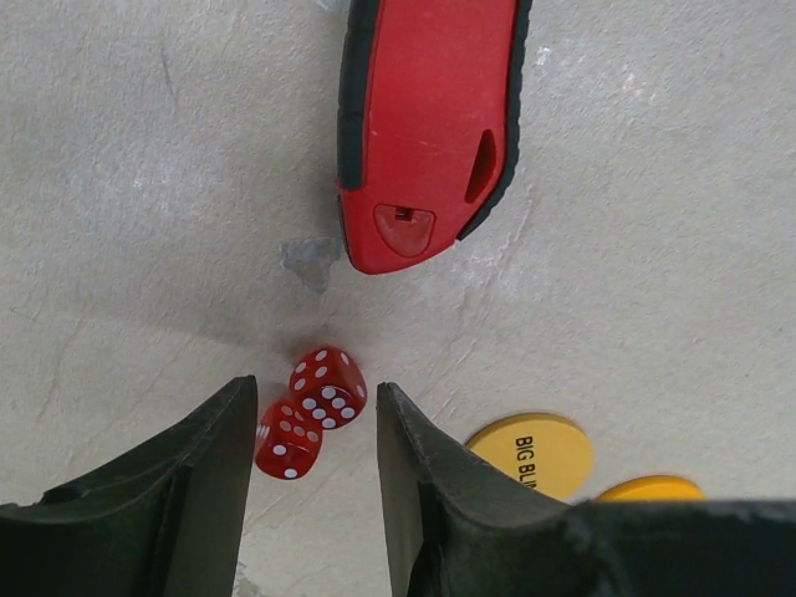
Query: depth check: the red die at (326, 384) vs the red utility knife at (433, 50), which is farther
Result: the red die
Query: I need the width of the red die at (326, 384). Give it in cm. Roughly is fine.
Result: 2cm
Query: Distance of the red die at (326, 384) relative to the red utility knife at (433, 50), in cm? Roughly is fine.
Result: 9cm
